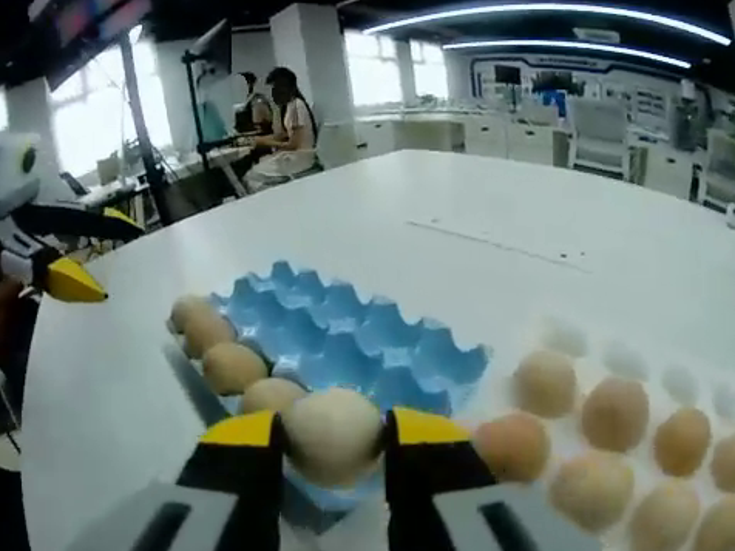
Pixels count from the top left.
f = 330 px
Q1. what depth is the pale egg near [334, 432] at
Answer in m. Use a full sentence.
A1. The depth of the pale egg near [334, 432] is 0.10 m.

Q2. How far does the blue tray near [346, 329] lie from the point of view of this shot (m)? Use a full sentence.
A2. In this image, the depth of the blue tray near [346, 329] is roughly 0.22 m.

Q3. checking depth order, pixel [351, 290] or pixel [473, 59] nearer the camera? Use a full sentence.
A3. Between pixel [351, 290] and pixel [473, 59], the lens is nearest to pixel [351, 290].

